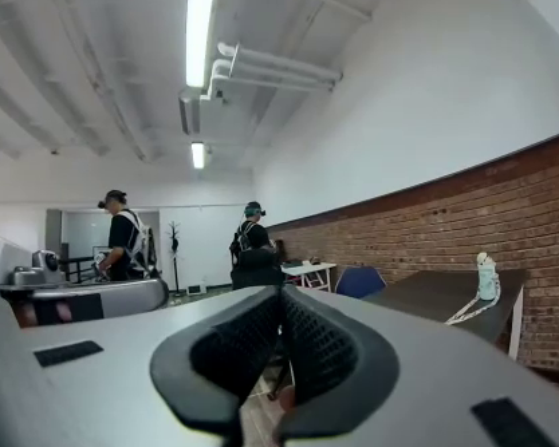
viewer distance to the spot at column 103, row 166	4.46 m
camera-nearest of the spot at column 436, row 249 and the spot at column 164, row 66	the spot at column 436, row 249
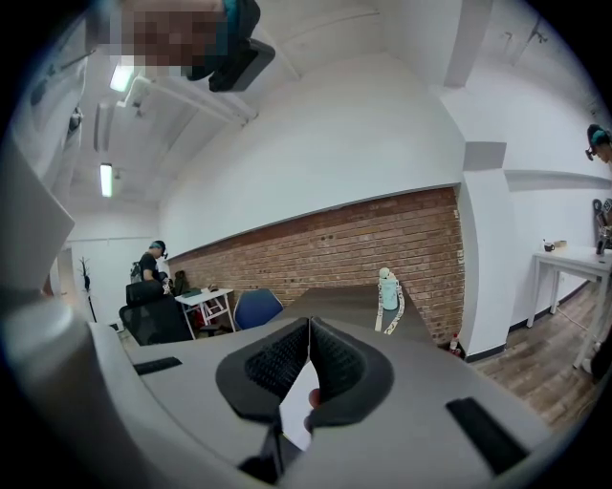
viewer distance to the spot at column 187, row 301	1.53 m
